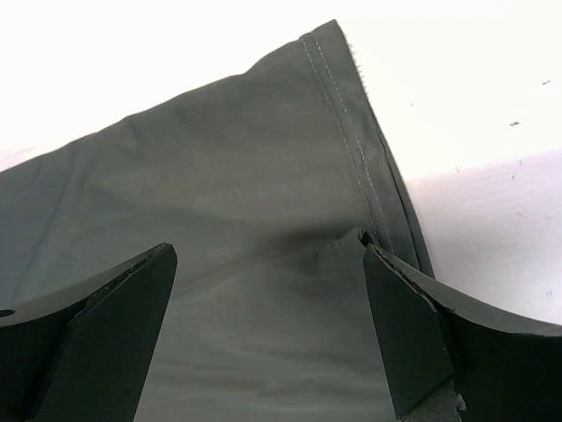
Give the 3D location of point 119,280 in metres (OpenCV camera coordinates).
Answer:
(-0.046, 0.020, 0.101)

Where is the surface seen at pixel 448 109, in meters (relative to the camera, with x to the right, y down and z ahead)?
(0.087, -0.053, 0.183)

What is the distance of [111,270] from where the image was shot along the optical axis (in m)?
0.109

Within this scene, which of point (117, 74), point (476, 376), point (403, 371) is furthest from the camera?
point (117, 74)

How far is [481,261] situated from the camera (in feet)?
0.635

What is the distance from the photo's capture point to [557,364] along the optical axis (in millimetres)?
48

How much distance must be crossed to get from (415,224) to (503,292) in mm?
61

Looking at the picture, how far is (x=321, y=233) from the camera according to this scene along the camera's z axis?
0.218 metres

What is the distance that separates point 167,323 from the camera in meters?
0.269

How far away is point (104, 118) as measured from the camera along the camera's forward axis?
24.8 cm

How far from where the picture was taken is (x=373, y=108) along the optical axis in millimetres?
194

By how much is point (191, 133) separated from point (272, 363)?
0.168m

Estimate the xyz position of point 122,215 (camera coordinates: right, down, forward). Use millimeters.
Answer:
(-117, 4, 261)

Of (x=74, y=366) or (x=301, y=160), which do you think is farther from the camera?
(x=301, y=160)

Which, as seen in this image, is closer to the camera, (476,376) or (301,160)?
(476,376)

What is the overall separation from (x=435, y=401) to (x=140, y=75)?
0.239 meters

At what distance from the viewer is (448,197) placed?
0.192 metres

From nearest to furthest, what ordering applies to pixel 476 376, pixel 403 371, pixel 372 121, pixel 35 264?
pixel 476 376
pixel 403 371
pixel 372 121
pixel 35 264

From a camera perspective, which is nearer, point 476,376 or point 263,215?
point 476,376

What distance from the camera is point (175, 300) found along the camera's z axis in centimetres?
26.2

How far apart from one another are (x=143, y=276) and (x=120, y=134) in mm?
165

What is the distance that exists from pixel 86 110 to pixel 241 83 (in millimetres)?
122

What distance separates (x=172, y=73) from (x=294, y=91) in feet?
0.267
